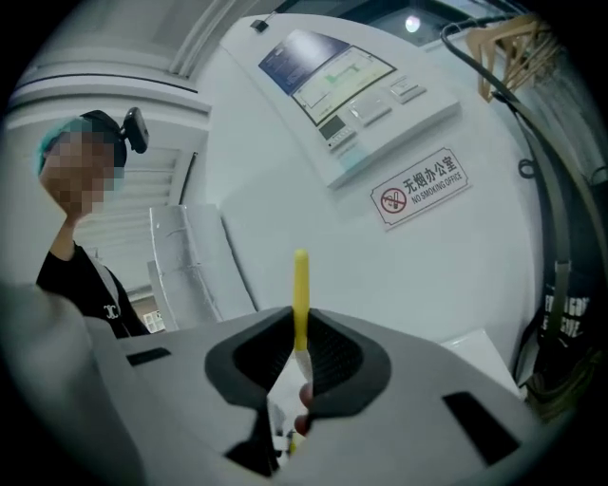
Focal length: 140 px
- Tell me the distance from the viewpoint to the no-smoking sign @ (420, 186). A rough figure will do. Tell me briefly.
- It's 0.29 metres away.
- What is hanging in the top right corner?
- Those look like clothes hangers.
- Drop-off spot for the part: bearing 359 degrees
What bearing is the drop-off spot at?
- The drop-off spot is at a bearing of 359 degrees.
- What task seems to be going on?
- Gripping a thin yellow stick-like object
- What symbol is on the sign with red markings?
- A crossed-out cigarette in a circle
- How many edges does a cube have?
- A cube has 12 edges.
